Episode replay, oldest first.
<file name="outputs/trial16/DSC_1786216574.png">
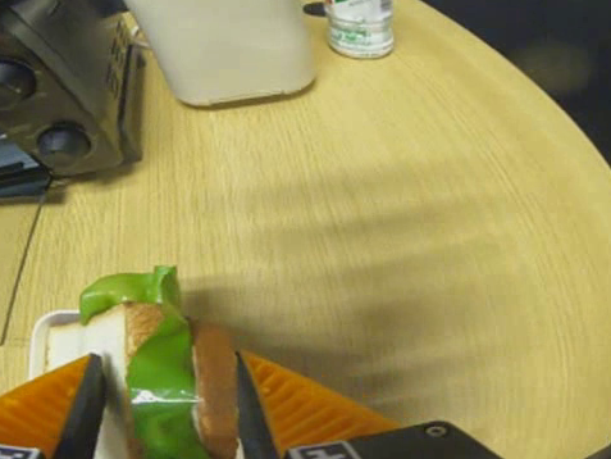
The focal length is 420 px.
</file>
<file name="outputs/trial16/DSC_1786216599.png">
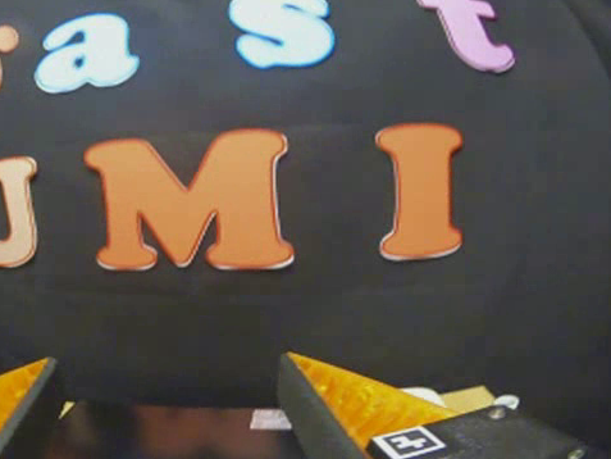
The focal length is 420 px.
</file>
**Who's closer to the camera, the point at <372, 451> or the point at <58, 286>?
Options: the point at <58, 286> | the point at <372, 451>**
the point at <372, 451>

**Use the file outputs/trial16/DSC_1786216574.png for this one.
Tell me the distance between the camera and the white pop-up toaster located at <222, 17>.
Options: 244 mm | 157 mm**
244 mm

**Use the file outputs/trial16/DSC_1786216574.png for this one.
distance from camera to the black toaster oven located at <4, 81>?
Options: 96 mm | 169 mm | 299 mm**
169 mm

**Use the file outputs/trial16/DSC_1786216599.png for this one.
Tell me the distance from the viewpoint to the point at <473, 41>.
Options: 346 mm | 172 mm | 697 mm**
697 mm

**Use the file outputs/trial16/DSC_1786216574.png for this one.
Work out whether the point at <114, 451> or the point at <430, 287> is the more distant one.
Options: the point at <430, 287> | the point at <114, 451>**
the point at <430, 287>

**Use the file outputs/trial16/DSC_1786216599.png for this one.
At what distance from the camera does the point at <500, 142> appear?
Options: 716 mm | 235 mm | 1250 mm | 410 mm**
716 mm

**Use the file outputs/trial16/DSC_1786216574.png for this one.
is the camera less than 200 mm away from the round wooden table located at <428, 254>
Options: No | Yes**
No

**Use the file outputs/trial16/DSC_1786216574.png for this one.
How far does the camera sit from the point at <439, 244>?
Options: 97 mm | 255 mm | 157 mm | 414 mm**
255 mm

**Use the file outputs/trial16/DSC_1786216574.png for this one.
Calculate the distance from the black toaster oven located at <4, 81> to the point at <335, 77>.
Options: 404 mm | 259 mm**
259 mm

